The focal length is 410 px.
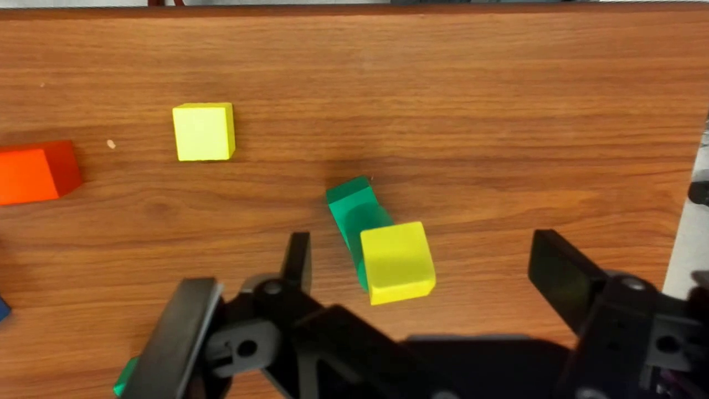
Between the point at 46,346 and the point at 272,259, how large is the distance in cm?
17.9

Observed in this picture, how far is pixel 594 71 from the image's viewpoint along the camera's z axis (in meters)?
0.27

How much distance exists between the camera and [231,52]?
248 mm

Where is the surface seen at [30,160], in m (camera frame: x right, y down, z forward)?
(-0.179, -0.022, 0.225)

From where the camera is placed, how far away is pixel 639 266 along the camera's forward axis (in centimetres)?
32.9

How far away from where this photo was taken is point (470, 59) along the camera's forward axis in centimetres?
26.3

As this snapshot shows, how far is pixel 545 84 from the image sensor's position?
27.4 cm

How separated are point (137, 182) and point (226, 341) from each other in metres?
0.20

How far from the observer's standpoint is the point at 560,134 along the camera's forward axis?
286mm

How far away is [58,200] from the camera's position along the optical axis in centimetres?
26.6

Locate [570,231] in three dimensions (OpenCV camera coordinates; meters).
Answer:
(0.166, 0.024, 0.312)

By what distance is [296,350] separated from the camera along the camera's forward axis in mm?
96

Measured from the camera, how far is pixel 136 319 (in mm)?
300

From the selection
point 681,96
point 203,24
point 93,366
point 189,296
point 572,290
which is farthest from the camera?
point 93,366

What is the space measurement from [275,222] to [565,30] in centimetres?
23.1

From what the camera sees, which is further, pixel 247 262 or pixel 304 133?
pixel 247 262

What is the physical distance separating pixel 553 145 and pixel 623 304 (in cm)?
20.7

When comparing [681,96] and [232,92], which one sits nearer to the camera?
[232,92]

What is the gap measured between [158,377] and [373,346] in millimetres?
44

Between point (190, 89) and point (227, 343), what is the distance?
0.19m

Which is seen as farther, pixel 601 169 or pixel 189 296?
pixel 601 169

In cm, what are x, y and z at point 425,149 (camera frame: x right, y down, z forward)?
(4.9, -3.5, 28.0)

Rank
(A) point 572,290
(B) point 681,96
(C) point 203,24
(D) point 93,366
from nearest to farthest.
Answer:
(A) point 572,290
(C) point 203,24
(B) point 681,96
(D) point 93,366
